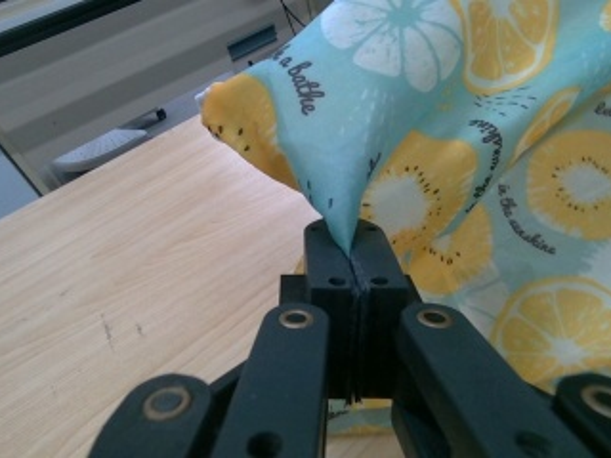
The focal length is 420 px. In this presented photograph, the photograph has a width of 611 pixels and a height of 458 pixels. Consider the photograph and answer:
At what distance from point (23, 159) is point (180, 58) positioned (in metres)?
0.608

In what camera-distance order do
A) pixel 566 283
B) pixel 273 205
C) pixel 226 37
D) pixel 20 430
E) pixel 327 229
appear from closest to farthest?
pixel 327 229, pixel 566 283, pixel 20 430, pixel 273 205, pixel 226 37

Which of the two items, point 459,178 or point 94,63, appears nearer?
point 459,178

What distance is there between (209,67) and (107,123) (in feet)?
1.367

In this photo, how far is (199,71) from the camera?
4.947ft

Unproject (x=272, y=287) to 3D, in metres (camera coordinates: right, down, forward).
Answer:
(-0.024, 0.041, 0.289)

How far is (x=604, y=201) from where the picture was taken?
16.2 centimetres

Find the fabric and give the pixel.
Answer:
[426, 142]

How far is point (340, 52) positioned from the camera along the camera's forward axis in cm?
10.6

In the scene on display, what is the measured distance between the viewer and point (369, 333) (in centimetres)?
8.2

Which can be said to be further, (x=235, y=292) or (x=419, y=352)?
(x=235, y=292)

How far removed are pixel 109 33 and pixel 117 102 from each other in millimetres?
212

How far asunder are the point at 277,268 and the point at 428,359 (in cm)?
24.4

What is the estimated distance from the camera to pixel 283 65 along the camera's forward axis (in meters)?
0.107

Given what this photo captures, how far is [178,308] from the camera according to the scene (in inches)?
11.63

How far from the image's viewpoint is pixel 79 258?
37.2 cm

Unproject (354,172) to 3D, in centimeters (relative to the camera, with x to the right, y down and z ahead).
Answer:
(1.1, -1.3, 9.9)

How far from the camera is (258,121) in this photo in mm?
104
